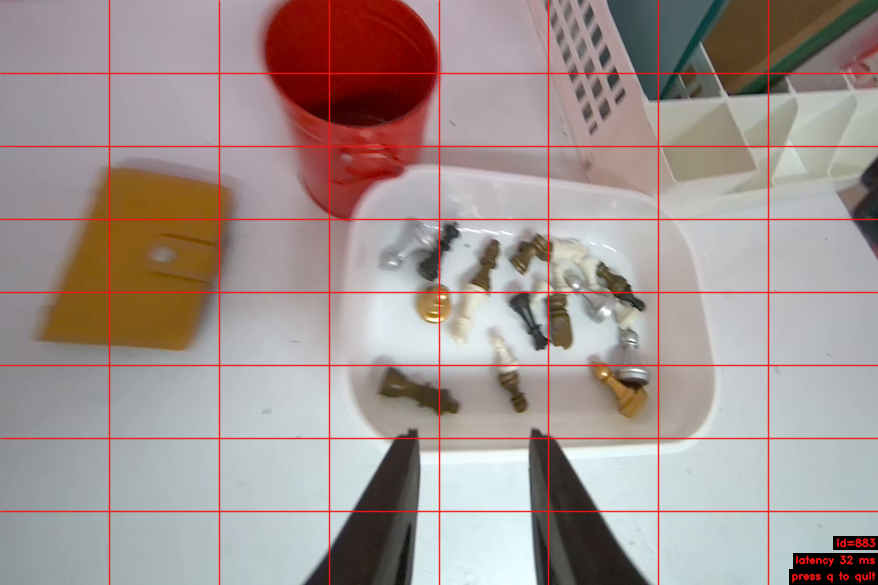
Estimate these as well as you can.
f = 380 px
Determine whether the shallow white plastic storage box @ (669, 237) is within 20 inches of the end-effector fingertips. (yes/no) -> Yes.
